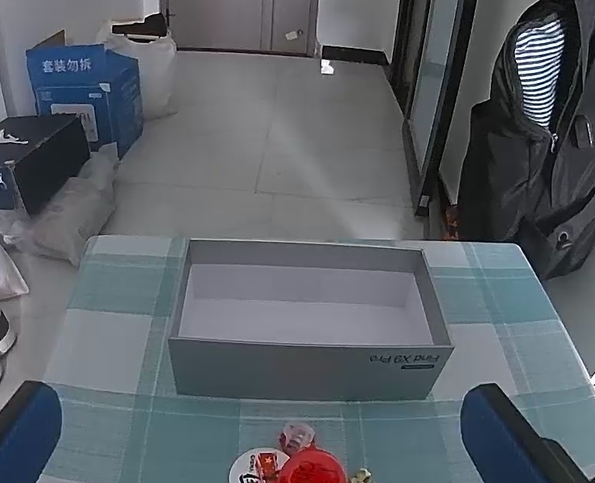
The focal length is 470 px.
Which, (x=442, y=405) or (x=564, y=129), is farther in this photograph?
(x=564, y=129)

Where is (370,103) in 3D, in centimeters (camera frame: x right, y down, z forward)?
(31.7, -58.3, 192.0)

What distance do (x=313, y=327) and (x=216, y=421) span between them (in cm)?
10.9

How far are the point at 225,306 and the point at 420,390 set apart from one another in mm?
166

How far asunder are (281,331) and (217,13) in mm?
2362

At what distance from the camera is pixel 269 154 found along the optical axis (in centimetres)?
148.1

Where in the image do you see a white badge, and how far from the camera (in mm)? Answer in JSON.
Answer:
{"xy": [253, 475], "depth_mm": 262}

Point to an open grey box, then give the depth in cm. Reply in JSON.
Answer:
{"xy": [309, 329], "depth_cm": 36.1}

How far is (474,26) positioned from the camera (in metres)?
0.974

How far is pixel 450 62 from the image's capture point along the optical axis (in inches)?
39.82

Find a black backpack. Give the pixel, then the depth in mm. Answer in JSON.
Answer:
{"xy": [552, 135], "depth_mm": 506}

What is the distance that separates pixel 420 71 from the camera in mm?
1491

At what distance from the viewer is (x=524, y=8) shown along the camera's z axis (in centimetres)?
77.1

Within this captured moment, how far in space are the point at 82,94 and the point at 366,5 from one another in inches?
63.39

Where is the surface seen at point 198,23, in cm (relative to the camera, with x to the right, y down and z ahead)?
(-52.0, -119.0, 232.1)

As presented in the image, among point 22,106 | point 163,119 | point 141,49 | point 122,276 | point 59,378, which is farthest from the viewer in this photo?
point 163,119

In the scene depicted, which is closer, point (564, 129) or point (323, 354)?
point (323, 354)

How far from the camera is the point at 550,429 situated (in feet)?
0.989

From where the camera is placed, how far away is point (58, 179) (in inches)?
39.35

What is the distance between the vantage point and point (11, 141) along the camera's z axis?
37.39 inches
